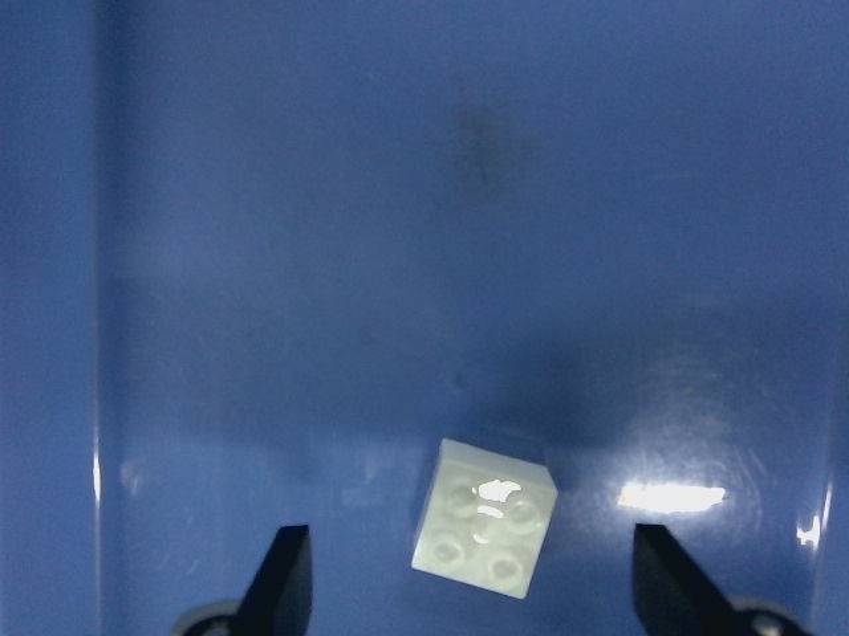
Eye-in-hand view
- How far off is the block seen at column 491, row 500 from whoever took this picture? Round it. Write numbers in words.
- Seventeen centimetres.
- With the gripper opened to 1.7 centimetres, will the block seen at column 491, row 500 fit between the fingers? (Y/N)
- N.
